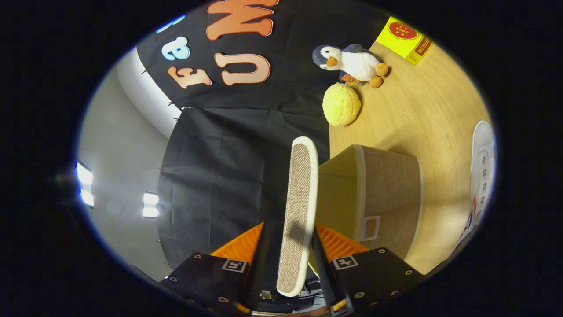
From where the picture was taken, the round yellow plush at pixel <341, 104> is about 39.9 cm away.
From the lens, the woven beige storage box at pixel <389, 193> is about 16.3 cm away.
distance from the woven beige storage box at pixel <389, 193> to the round yellow plush at pixel <341, 104> is roughly 35.6 cm
From where the picture was taken, the surface at <259, 204> is about 94.0 cm away.
Depth-wise, the surface at <246, 129> exceeds the surface at <264, 94> by 15.0 cm.
